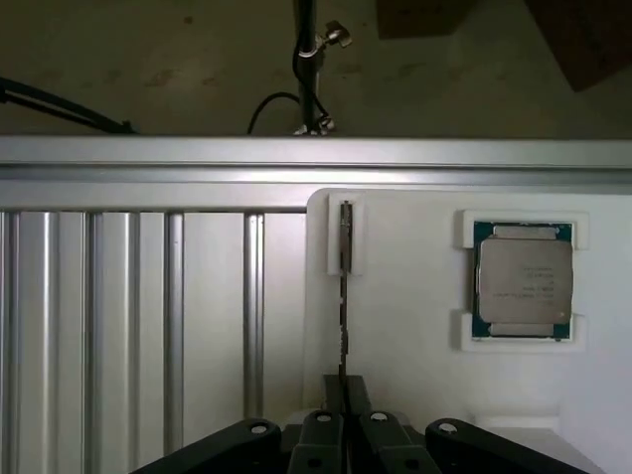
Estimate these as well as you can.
(1) Find the depth of the spot at (602, 111). (Unit: cm)
Solution: Maybe 107.1 centimetres.
(2) checking depth order, the spot at (201, 78) or the spot at (212, 342) nearer the camera?
Solution: The spot at (212, 342), by the look of it.
(3) If I drew a straight line from the spot at (602, 111) to the spot at (269, 355), how long would it be? (Unit: cm)
Solution: That's roughly 126.2 centimetres.
(4) How far are the spot at (270, 432) and the spot at (212, 342) from each other? (Unit: cm)
Solution: About 10.1 centimetres, straight-line.
(5) Which one is deeper in the image, the spot at (270, 432) or the spot at (125, 90)?
Solution: The spot at (125, 90) is further.
